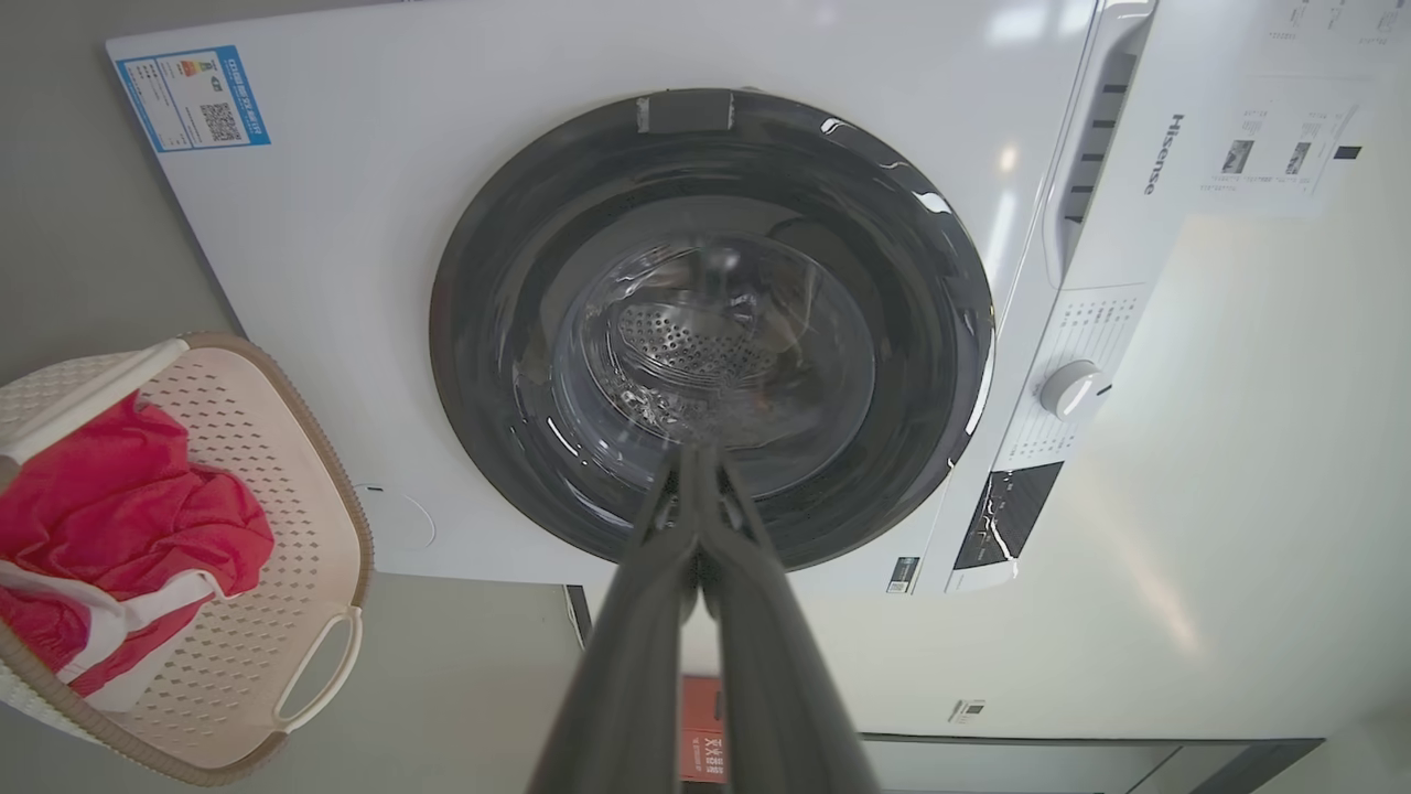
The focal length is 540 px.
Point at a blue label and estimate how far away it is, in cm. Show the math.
Location: (189, 86)
Edge pixels: (186, 50), (198, 148)
Span in the image = sqrt((198 - 186)^2 + (148 - 50)^2) = 99 px
Real span ≈ 7.5 cm
Distance = focal length * real span / span in the image = 540 * 7.5 / 99 = 40.9 cm
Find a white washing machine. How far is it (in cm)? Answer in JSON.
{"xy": [604, 229], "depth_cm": 45.5}
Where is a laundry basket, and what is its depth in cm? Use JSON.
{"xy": [203, 729], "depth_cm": 41.5}
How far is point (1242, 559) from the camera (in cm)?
91.7
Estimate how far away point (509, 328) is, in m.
0.490
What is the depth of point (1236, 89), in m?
0.408
